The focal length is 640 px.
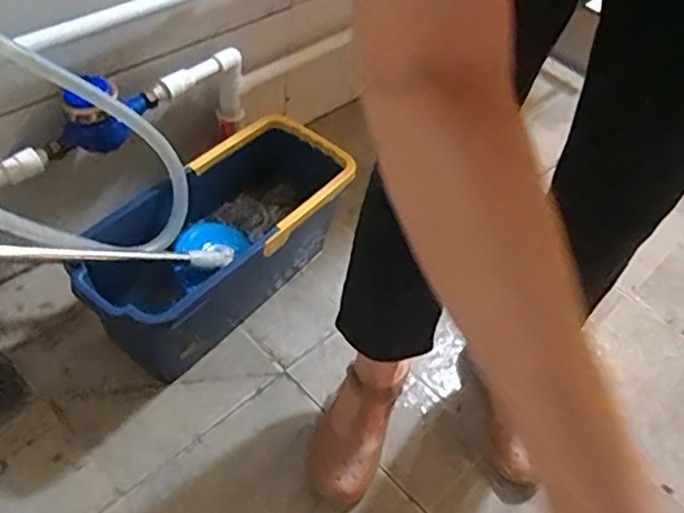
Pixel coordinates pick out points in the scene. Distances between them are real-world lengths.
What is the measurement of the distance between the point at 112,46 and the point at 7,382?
51.6 cm

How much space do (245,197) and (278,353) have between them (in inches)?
10.98

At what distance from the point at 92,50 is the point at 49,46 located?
7.9 centimetres

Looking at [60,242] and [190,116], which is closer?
[60,242]

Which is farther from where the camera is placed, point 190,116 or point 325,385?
point 190,116

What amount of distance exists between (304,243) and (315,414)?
1.032 ft

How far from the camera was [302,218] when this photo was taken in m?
0.947

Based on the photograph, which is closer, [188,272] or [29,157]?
[29,157]

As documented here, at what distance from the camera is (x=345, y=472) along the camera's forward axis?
0.862 meters

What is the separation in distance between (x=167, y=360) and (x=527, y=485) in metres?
0.560

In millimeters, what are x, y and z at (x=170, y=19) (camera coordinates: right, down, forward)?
(-260, -360, 966)

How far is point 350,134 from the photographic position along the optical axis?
137.9 cm

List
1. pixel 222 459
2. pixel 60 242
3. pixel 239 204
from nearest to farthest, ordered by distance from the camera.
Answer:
pixel 60 242 < pixel 222 459 < pixel 239 204

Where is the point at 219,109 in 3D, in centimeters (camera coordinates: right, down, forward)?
(-21.8, -26.2, 113.3)

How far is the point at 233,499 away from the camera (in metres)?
0.872

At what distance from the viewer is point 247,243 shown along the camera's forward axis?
40.72 inches

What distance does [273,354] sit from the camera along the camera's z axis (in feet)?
3.347

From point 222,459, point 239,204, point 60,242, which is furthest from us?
point 239,204

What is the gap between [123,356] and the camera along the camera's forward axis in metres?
0.990

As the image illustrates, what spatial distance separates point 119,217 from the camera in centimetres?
91.0

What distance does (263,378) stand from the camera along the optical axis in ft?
3.249

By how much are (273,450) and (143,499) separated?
7.29 inches

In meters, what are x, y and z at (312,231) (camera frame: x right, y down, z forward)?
(-0.053, -0.045, 1.136)
